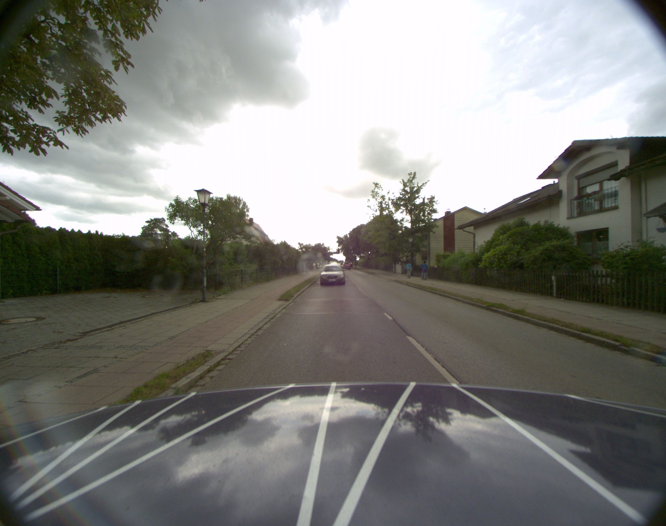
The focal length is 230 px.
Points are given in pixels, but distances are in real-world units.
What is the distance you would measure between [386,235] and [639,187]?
20730mm

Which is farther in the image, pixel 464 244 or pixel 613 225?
pixel 464 244

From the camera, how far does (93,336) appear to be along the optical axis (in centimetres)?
513

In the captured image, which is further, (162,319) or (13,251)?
(13,251)

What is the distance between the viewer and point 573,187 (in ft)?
39.3

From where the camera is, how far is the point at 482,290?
1183cm

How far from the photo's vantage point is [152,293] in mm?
11013

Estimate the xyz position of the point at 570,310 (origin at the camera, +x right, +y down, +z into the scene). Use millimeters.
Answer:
(7106, 1354, 7043)

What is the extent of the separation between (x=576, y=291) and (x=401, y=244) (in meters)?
22.3

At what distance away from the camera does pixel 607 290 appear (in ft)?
22.1

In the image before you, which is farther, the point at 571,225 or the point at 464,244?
the point at 464,244

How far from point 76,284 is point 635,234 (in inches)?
933

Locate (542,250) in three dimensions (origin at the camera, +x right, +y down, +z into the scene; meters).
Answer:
(8.47, -0.63, 9.53)

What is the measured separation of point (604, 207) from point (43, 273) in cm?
2377

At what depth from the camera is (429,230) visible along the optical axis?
104ft

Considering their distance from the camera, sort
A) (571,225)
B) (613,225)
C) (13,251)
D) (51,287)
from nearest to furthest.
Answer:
1. (13,251)
2. (51,287)
3. (613,225)
4. (571,225)

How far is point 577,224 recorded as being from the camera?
11.5 metres

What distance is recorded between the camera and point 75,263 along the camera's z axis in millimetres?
10378

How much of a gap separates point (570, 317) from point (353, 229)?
58.0 metres

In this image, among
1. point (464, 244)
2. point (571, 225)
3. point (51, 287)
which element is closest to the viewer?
point (51, 287)

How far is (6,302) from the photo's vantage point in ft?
26.4

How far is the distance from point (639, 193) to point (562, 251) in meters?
4.34

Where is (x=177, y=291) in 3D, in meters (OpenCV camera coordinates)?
(-7.87, 1.27, 11.72)
